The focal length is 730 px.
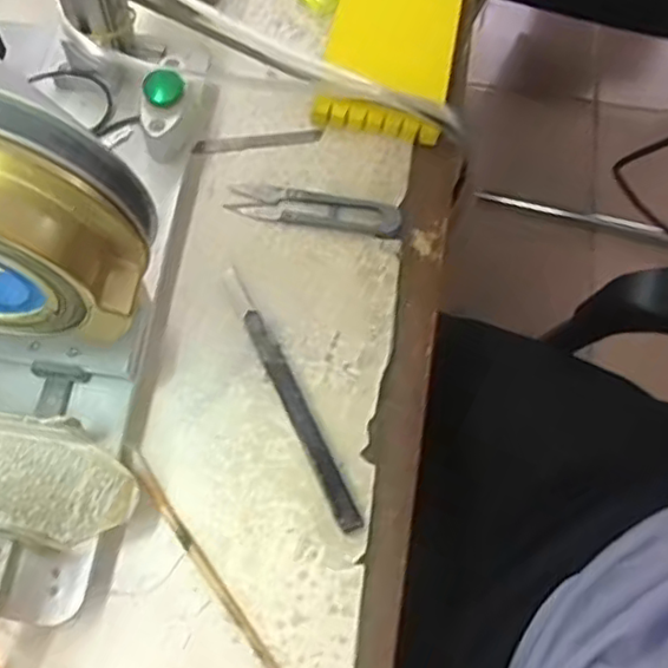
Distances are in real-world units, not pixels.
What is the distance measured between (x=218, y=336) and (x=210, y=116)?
152 mm

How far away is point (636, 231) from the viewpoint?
1.187 meters

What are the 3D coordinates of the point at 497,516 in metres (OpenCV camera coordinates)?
(0.095, 0.109, 0.453)

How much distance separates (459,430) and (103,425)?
0.213m

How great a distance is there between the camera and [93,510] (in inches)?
13.07

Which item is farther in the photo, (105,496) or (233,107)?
(233,107)

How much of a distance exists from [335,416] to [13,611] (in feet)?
0.586

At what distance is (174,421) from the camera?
0.377m

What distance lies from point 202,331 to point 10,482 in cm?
12.6

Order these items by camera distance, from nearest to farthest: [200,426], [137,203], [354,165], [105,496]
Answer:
[137,203]
[105,496]
[200,426]
[354,165]

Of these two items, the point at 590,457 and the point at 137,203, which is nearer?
the point at 137,203

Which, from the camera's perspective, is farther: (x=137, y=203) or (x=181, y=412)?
(x=181, y=412)

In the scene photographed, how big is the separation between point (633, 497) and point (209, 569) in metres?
0.259

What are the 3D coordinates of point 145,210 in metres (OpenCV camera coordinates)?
(-0.068, -0.044, 0.252)

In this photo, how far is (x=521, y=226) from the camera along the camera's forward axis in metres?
1.187

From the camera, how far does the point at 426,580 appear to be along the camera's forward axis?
1.482ft

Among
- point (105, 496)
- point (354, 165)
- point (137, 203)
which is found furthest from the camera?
point (354, 165)

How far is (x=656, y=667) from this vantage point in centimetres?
35.6

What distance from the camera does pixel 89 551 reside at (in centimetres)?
32.9

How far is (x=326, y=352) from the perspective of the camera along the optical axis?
39.8cm

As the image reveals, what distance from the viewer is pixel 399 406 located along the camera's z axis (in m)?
0.391

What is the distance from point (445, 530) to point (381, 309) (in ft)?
0.479

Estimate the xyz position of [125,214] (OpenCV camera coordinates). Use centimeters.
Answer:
(-7.1, -4.0, 23.7)
